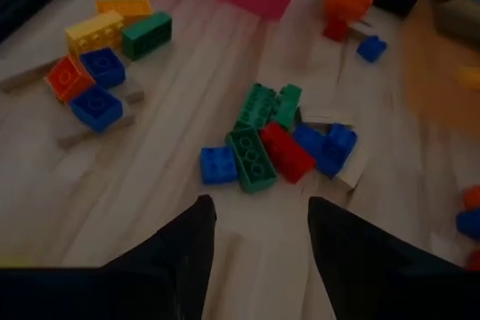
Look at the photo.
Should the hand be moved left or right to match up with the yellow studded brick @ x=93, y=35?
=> Left.
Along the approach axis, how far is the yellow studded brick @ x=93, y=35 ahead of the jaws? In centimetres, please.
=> Approx. 24 cm.
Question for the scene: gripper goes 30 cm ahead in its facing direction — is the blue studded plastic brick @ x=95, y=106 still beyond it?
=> No.
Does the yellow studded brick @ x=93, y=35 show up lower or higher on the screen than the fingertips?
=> Higher.
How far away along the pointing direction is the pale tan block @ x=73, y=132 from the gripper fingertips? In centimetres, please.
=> Approx. 17 cm.
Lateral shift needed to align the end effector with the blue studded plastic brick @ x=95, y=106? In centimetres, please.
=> 14 cm left.
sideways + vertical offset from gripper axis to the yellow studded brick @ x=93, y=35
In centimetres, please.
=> 17 cm left, 8 cm up.
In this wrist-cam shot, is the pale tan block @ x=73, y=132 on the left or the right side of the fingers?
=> Left.
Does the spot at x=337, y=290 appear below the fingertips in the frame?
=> Yes.
